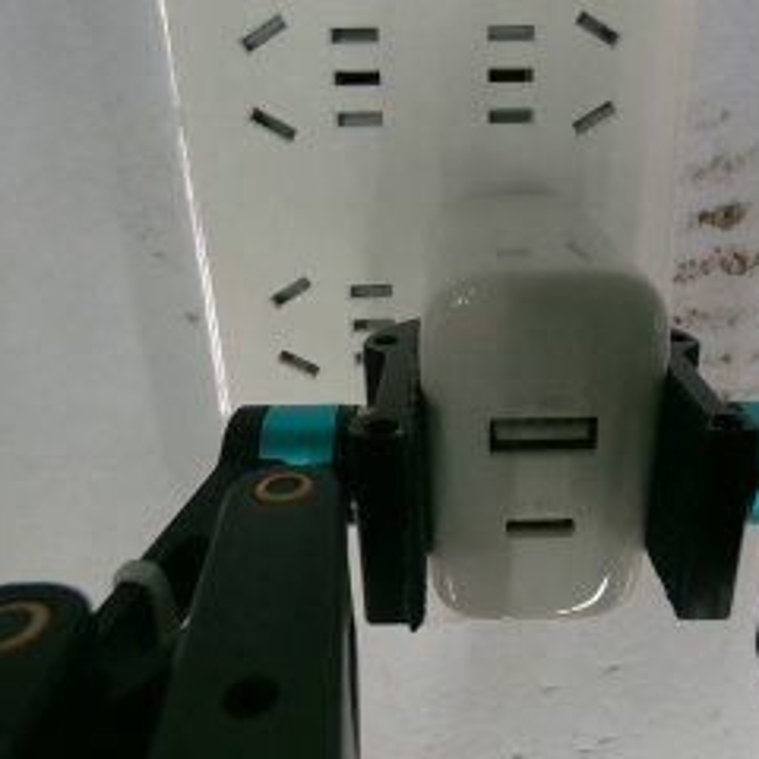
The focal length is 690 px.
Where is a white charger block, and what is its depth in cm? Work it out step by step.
Location: (545, 320)
Edge pixels: (428, 407), (656, 407)
Span in pixels = 656 - 428 = 228 px
Actual span ~ 3.0 cm
Distance = focal length * actual span / span in pixels = 690 * 3.0 / 228 = 9.1 cm
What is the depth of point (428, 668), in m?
0.188
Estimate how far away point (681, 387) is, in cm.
8.9
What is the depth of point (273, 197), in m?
0.117
